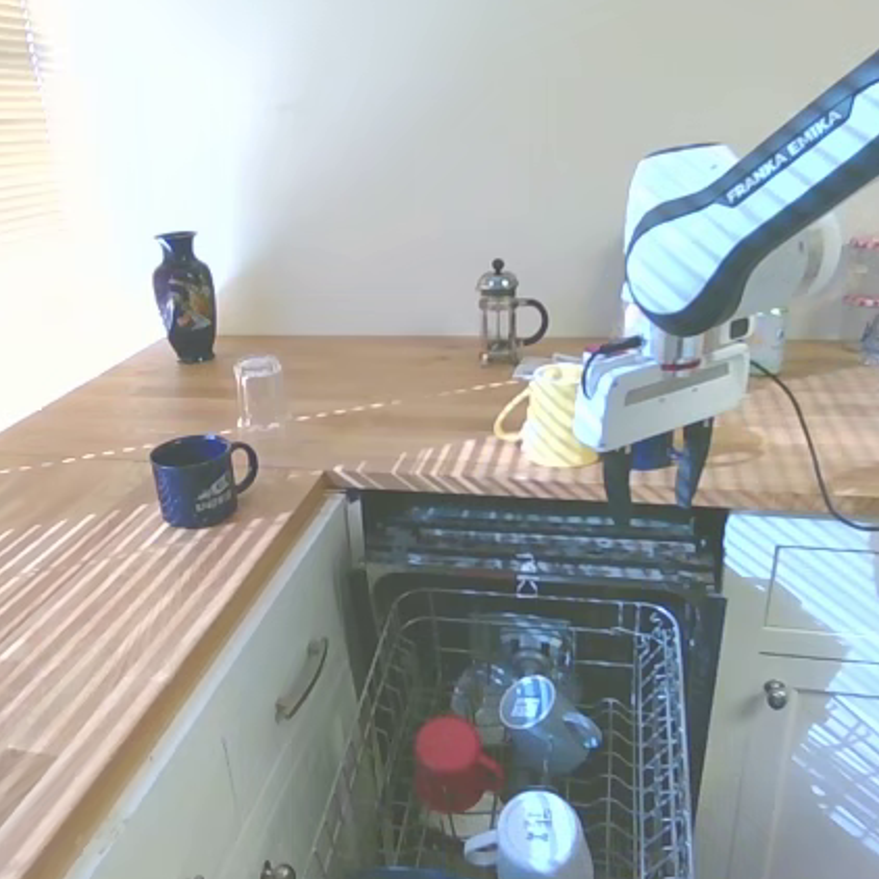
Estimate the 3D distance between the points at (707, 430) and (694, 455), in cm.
2.8
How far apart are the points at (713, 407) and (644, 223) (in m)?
0.264
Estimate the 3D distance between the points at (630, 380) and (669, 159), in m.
0.188
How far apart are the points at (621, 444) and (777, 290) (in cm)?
20.3
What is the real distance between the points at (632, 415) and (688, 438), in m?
0.109
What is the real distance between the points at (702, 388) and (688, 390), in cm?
2.0
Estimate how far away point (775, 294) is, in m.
0.627
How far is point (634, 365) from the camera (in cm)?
74.2
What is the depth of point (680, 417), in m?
0.791
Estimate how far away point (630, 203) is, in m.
0.722
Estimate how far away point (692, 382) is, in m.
0.789
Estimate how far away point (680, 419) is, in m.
0.793
